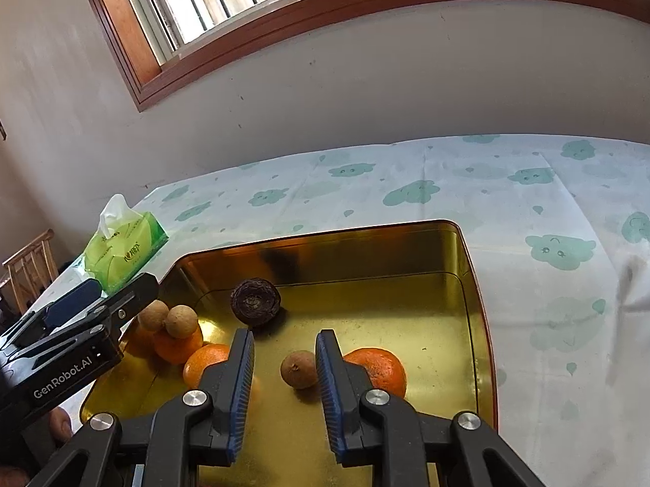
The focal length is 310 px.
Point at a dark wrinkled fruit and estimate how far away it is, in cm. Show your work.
Position in the image: (256, 301)
Opposite edges: (238, 319), (273, 285)
Span in pixels = sqrt((273 - 238)**2 + (319 - 285)**2) = 49 px
True span ~ 3.8 cm
Depth = focal length * true span / span in pixels = 310 * 3.8 / 49 = 24.0 cm
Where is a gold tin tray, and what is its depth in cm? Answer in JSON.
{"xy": [385, 260], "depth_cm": 22.3}
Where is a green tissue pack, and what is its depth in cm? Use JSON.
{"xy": [123, 252], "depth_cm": 38.8}
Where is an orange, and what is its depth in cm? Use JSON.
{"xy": [377, 370], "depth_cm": 14.4}
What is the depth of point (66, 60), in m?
0.765
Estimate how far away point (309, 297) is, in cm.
25.0
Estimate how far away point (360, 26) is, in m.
0.427
